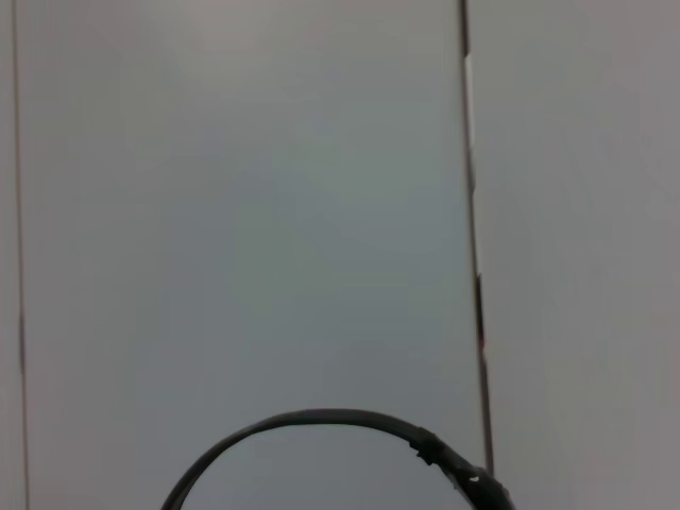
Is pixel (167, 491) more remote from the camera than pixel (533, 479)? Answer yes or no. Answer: Yes.
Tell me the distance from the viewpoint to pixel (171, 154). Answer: 524 mm.
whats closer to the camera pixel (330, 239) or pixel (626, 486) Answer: Pixel (626, 486).
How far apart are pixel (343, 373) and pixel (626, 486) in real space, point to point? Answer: 198 mm.
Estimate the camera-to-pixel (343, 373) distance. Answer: 473 mm.
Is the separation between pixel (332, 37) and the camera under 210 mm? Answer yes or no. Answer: No.
